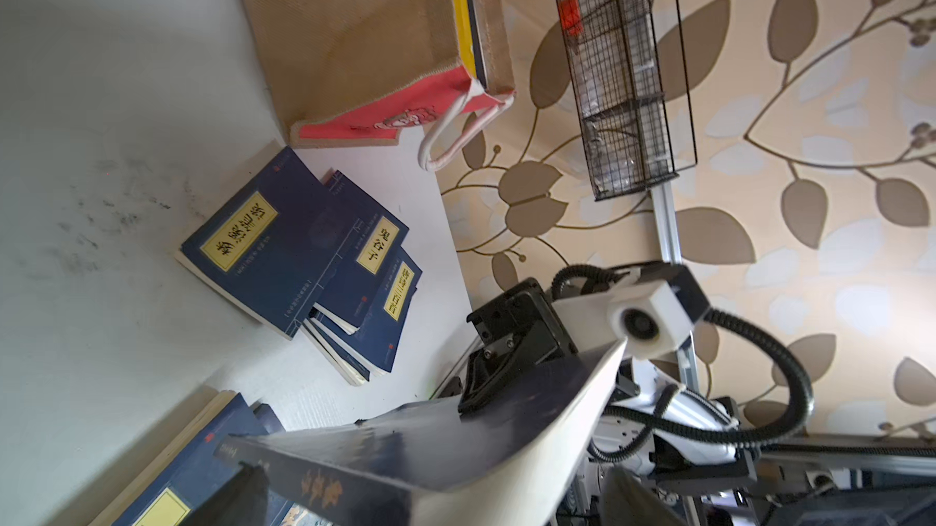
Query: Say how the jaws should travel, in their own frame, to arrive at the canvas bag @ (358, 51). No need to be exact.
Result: Reaching the canvas bag @ (358, 51) means the fingers travel 8 centimeters to the left, 13 centimeters up and 38 centimeters forward.
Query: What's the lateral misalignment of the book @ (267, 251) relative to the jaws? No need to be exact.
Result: The off-center distance of the book @ (267, 251) from the gripper centerline is 18 centimeters to the left.
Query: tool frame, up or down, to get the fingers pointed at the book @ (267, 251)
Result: To aim directly at the book @ (267, 251), the end effector must shift, in its own frame, down.
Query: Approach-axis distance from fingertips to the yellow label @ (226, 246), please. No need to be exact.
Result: Only counting the approach direction, the yellow label @ (226, 246) is forward of the fingertip plane by 26 centimeters.
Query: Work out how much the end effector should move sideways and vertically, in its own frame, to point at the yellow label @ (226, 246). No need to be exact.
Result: Aligning the claw with the yellow label @ (226, 246) in gripper coordinates takes 20 centimeters to the left and 3 centimeters down.
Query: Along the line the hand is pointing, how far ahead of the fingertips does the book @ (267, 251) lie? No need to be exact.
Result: In the pointing direction, the distance still to close between the jaws and the book @ (267, 251) is 28 centimeters.
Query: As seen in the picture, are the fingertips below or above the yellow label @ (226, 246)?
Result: In the picture, the fingertips are below the yellow label @ (226, 246).
